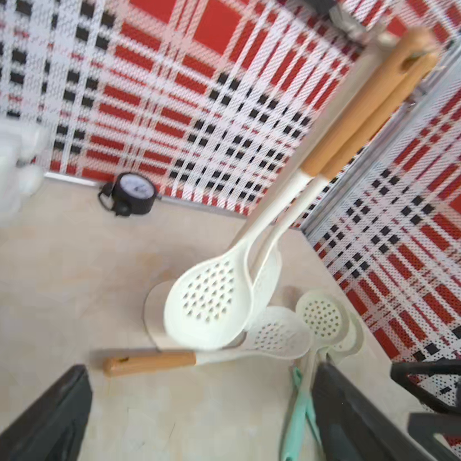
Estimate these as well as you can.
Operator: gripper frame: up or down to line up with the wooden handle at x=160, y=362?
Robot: down
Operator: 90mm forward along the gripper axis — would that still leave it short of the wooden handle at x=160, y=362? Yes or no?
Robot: yes
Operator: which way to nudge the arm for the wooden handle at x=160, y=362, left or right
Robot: left
